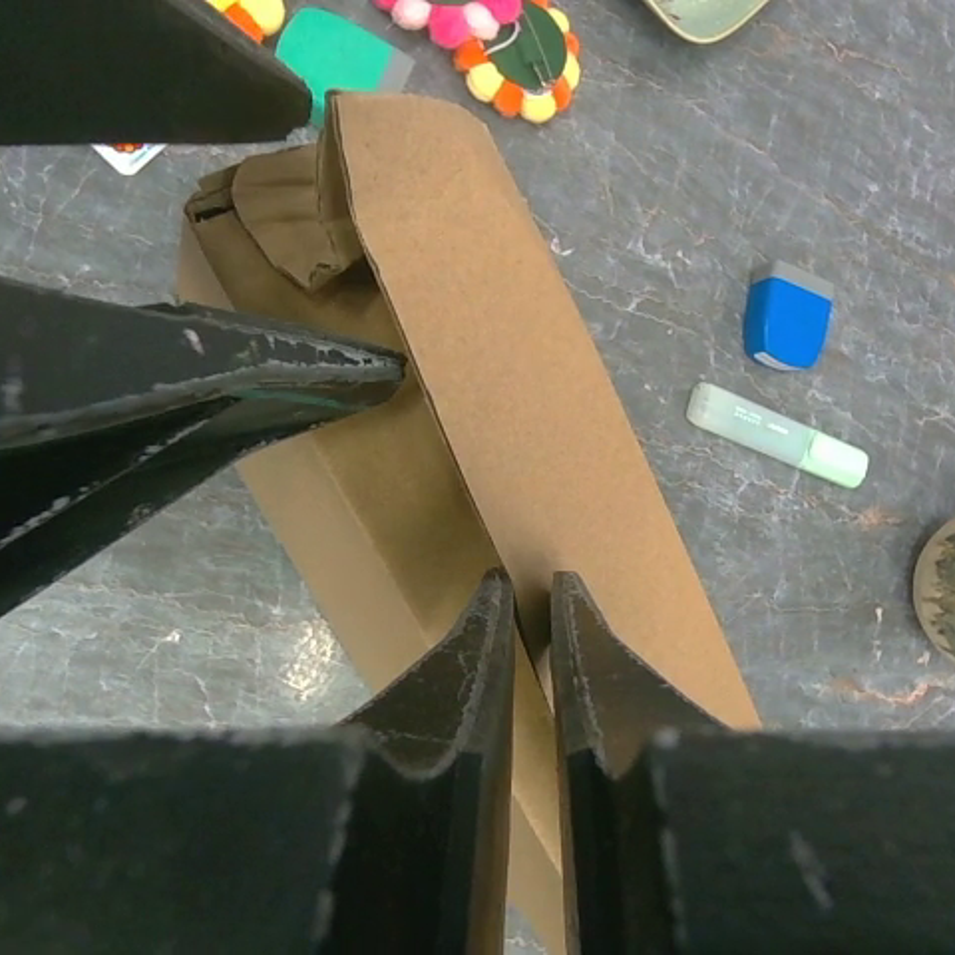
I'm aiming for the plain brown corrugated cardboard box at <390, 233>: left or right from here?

Left

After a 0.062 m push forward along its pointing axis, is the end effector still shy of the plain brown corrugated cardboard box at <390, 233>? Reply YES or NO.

NO

